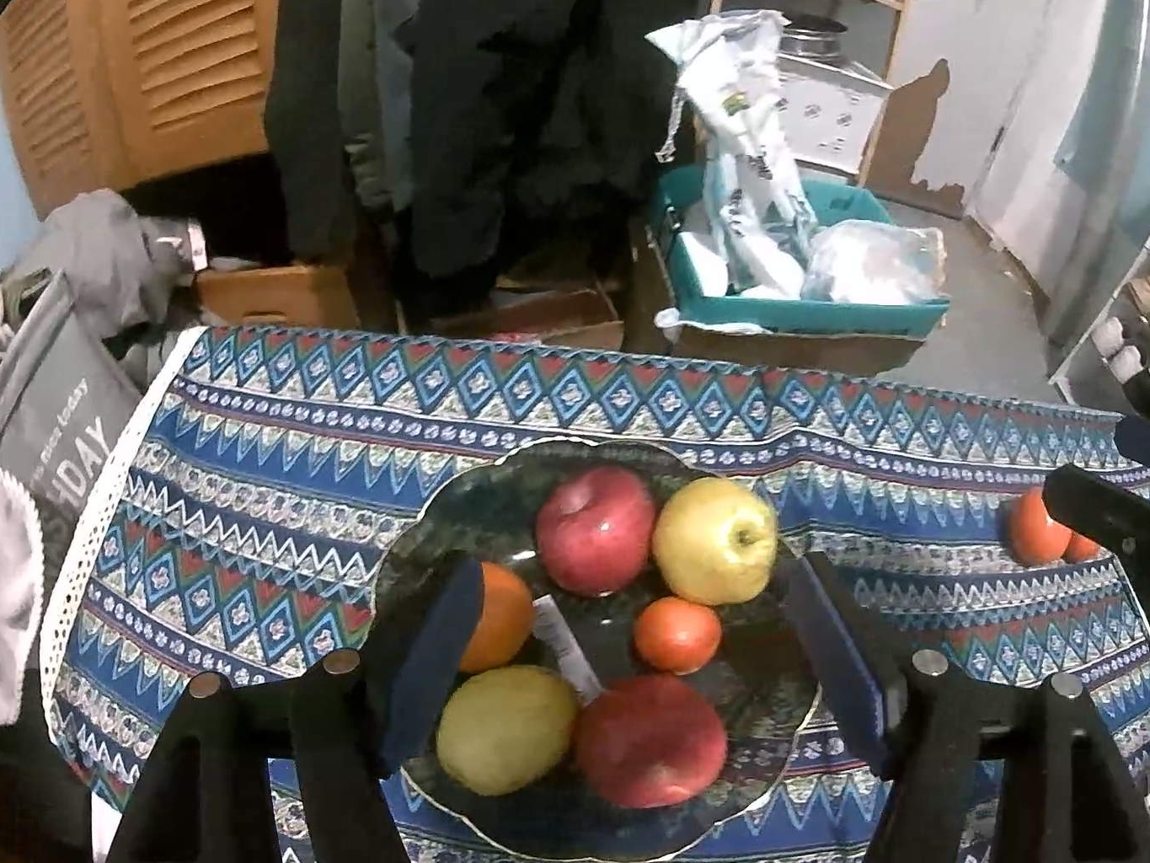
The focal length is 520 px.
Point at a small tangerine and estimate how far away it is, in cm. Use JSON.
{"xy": [677, 636], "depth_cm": 25.6}
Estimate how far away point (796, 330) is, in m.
0.549
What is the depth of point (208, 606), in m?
0.248
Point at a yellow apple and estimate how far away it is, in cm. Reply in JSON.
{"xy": [715, 541], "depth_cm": 24.1}
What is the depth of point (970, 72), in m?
1.145
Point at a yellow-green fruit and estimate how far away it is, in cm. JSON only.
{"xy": [505, 729], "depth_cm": 20.3}
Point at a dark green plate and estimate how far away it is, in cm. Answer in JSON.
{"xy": [486, 485], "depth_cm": 31.3}
